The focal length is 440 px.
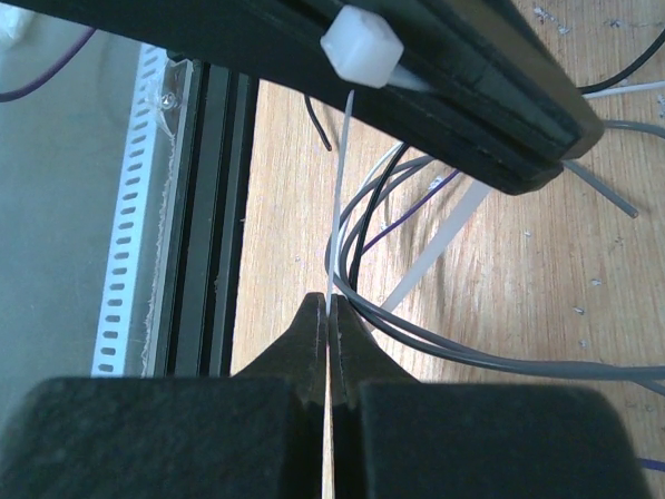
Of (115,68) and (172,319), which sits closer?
(172,319)

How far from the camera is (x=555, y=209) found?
0.528 feet

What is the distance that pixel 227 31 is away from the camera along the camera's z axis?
6.6 cm

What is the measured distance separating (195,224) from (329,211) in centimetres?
10.0

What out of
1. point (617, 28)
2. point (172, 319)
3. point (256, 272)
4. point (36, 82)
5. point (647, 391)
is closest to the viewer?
point (647, 391)

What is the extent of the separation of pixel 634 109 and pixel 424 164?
3.15 inches

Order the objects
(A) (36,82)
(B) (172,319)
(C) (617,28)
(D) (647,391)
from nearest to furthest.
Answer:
1. (D) (647,391)
2. (C) (617,28)
3. (B) (172,319)
4. (A) (36,82)

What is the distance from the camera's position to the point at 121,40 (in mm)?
388

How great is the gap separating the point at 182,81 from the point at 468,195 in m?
0.233

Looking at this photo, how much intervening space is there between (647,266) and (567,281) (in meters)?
0.025

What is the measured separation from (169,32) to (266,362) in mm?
61

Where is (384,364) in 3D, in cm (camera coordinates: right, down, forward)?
(1.0, 2.3, 8.6)

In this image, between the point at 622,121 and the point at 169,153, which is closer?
the point at 622,121

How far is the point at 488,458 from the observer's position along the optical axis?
0.029 meters

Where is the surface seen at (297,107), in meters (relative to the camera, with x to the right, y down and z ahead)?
(-0.020, -0.081, 0.249)

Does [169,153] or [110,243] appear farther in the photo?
[110,243]

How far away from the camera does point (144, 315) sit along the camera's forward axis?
0.924ft

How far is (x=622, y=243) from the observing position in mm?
147

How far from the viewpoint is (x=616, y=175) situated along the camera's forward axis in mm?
152

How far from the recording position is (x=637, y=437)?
13.3cm

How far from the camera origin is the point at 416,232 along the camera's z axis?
19.2 centimetres

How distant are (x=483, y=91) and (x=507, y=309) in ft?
0.392

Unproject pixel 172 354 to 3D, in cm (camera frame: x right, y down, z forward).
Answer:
(-9.6, 6.3, 26.3)
